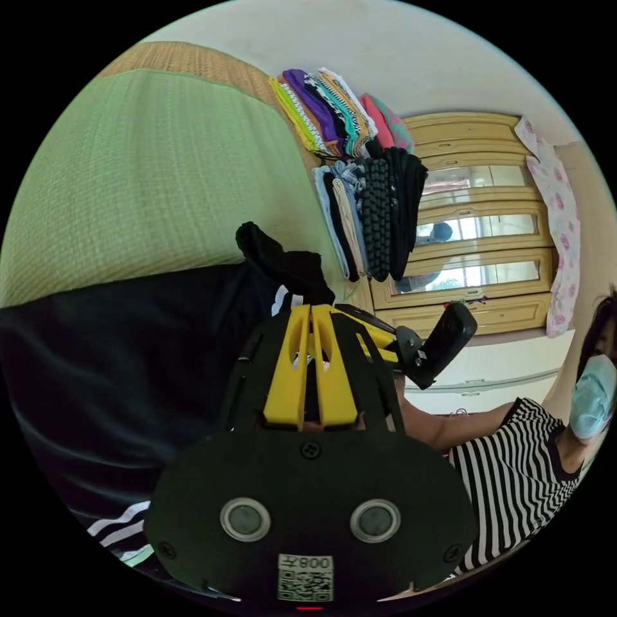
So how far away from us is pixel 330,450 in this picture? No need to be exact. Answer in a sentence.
Pixel 330,450 has a depth from the camera of 2 inches.
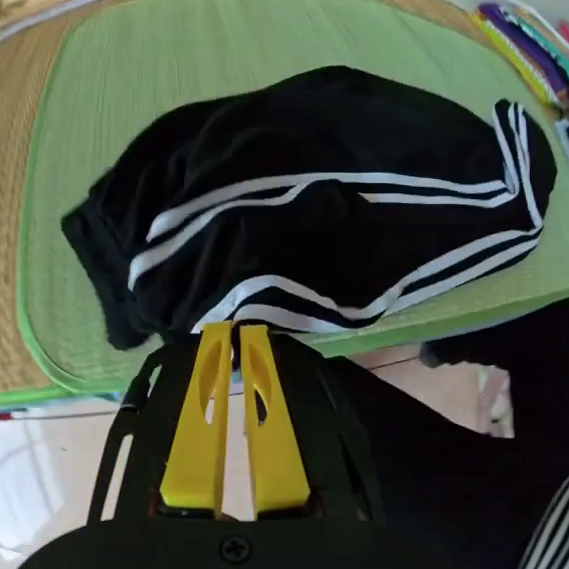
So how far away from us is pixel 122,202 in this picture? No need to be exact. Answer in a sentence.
Pixel 122,202 has a depth from the camera of 8 inches.
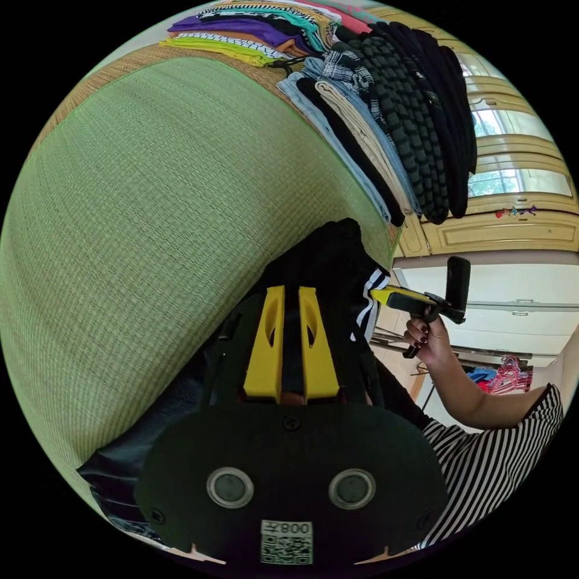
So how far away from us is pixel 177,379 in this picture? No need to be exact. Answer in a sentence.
Pixel 177,379 has a depth from the camera of 4 inches.
